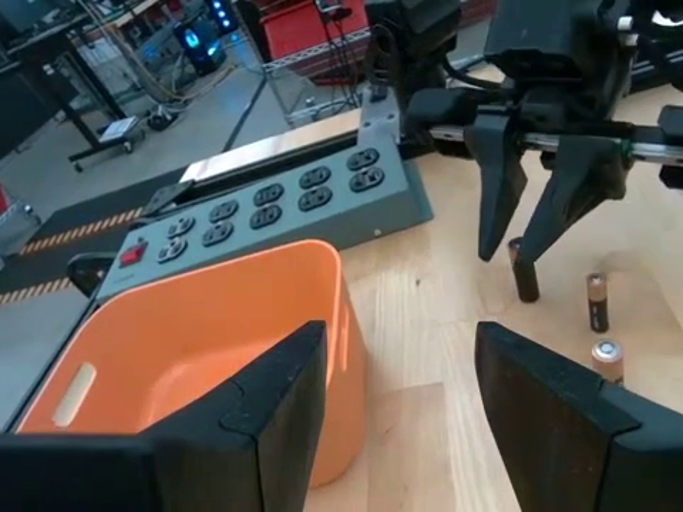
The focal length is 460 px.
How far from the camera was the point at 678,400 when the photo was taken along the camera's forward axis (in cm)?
22.0

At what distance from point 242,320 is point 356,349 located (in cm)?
11.3

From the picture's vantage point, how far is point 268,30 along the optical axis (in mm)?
2369

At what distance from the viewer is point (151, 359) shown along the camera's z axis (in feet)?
1.211

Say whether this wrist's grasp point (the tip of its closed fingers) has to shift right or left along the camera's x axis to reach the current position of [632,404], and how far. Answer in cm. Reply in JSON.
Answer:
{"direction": "right", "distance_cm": 2.5}

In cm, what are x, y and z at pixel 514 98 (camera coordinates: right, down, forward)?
(10.2, -9.3, 26.6)

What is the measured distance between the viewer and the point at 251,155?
64.2 centimetres

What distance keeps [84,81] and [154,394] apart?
196.15 inches

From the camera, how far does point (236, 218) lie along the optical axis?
0.462m

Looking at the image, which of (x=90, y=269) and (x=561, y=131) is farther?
(x=90, y=269)

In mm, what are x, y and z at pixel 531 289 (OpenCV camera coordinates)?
(124, 22, 292)

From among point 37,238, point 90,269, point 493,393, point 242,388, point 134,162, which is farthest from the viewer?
point 134,162

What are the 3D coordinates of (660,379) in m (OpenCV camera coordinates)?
(0.169, 0.065, 0.231)

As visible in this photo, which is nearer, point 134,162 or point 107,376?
point 107,376

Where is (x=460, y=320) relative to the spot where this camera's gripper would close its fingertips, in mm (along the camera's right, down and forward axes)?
(65, 24, 204)

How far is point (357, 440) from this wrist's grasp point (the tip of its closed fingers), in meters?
0.177

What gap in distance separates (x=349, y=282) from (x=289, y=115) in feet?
8.340

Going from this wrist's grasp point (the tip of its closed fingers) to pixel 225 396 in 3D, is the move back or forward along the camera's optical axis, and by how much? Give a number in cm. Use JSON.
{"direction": "back", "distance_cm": 4.1}

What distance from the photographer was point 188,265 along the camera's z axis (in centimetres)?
43.2

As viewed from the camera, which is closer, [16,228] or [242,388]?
[242,388]

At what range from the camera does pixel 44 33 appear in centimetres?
381.3

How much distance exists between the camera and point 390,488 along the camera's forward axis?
0.247m

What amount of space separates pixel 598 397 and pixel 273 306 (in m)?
0.292

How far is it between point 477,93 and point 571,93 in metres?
0.063

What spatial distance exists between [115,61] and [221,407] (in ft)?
17.992

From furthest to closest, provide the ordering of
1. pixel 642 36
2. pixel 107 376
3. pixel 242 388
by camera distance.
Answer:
pixel 107 376 → pixel 642 36 → pixel 242 388

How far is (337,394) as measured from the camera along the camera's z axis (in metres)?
0.231
